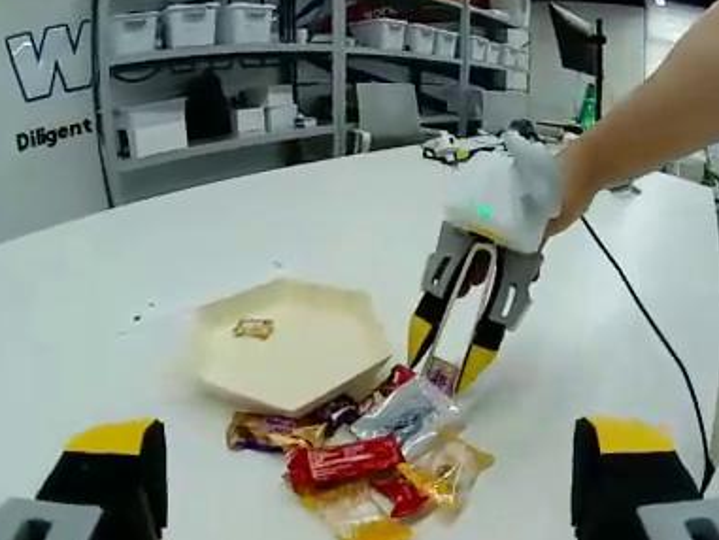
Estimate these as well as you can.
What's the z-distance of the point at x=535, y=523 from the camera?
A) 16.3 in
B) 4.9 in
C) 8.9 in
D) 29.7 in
C
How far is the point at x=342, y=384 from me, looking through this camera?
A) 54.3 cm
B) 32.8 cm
B
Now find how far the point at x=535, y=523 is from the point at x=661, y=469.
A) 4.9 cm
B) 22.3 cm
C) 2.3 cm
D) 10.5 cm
B
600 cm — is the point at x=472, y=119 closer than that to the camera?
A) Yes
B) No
A
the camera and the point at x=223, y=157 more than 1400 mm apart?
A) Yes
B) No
A
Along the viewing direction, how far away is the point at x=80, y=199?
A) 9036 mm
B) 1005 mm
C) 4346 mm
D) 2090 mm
D
